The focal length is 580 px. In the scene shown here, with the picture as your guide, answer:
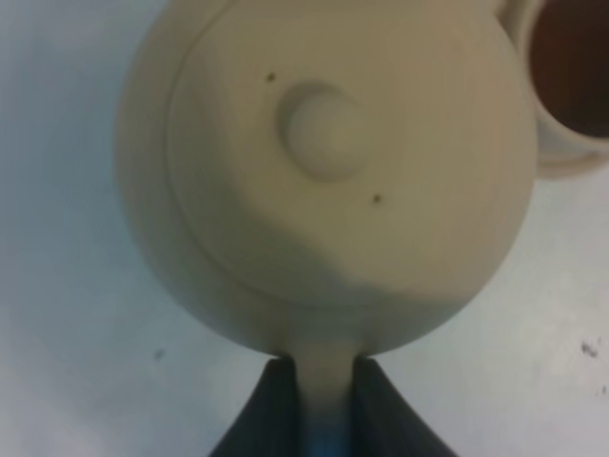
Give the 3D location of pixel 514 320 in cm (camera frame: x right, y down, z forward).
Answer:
(7.9, 3.5, 21.7)

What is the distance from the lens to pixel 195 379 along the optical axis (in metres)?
0.24

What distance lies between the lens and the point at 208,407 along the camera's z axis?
23.9 centimetres

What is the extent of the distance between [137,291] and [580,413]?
178mm

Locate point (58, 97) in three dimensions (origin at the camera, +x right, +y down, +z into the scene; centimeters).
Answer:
(-9.8, -5.1, 23.3)

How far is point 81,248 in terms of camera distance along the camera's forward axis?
0.781ft

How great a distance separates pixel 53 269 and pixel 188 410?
80mm

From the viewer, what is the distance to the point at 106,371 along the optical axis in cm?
24.3

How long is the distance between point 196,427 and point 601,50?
0.20 m

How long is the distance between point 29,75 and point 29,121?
1.8 centimetres

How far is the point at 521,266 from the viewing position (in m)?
0.21

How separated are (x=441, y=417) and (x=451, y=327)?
1.41 inches

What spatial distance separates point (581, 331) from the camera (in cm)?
21.4

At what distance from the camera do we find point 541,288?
0.21 m

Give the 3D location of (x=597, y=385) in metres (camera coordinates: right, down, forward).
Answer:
(0.108, 0.059, 0.215)

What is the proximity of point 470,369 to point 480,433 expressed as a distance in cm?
2.5

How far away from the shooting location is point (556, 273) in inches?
8.40

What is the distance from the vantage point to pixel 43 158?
0.772 ft
